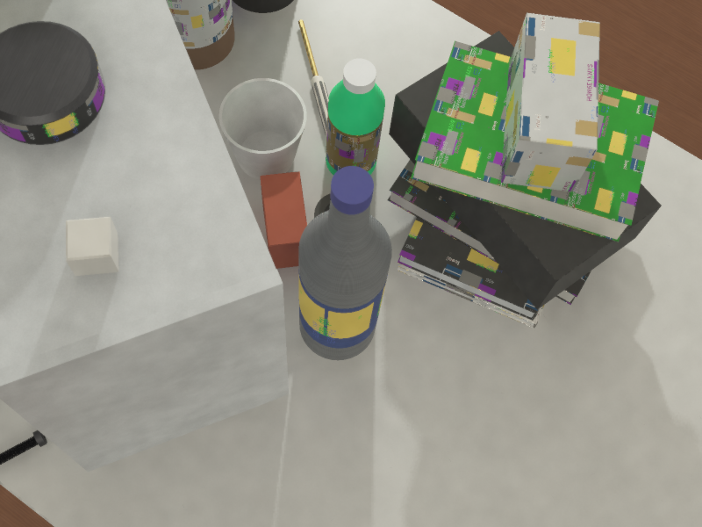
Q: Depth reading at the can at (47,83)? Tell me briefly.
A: Close to 64.2cm.
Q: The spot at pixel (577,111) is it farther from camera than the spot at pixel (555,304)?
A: No
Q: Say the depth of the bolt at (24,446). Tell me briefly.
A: Looks like 86.1cm.
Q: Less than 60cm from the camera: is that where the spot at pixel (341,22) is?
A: No
